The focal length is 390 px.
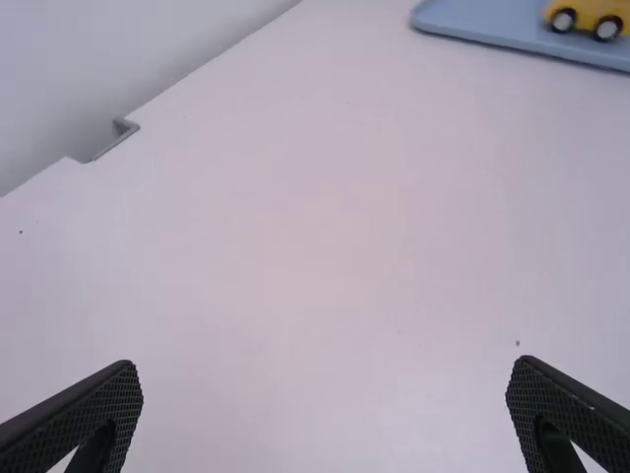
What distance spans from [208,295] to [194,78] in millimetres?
296

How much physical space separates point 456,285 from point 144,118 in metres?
0.338

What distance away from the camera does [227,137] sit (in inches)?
14.27

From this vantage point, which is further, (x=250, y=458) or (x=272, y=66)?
(x=272, y=66)

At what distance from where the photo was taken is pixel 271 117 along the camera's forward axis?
0.380 meters

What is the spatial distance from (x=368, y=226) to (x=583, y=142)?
21.9 centimetres

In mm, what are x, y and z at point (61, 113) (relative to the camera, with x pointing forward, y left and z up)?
(361, 249, 120)

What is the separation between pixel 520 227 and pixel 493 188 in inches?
1.64

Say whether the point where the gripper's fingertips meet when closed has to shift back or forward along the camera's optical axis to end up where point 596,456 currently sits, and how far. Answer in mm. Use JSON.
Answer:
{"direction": "back", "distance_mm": 29}

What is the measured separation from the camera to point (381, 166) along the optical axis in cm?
32.8

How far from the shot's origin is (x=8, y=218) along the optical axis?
306mm

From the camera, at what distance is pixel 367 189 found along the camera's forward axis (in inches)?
12.23

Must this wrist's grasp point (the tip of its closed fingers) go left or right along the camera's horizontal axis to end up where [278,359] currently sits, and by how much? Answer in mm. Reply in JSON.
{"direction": "left", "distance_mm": 27}

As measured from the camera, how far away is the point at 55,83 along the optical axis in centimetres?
34.8

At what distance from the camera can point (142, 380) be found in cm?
21.8

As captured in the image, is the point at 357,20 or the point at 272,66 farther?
the point at 357,20

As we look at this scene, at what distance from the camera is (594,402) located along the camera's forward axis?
68 mm

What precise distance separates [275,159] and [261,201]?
52 mm

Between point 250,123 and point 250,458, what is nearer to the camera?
point 250,458

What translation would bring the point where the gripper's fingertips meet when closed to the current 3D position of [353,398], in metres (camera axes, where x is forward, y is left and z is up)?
(0.113, -0.016, -0.051)

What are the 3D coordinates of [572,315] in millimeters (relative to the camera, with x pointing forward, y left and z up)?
(234, -153, -46)

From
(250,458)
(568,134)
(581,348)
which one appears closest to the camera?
(250,458)

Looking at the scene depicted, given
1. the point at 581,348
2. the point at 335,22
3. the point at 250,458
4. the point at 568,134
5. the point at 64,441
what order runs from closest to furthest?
the point at 64,441, the point at 250,458, the point at 581,348, the point at 568,134, the point at 335,22

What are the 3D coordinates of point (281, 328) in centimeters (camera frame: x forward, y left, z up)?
(23.6, 2.6, -5.4)

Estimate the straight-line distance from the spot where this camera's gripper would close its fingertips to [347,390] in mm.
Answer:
126

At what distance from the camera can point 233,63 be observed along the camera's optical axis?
1.493 ft

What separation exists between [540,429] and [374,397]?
0.443 ft
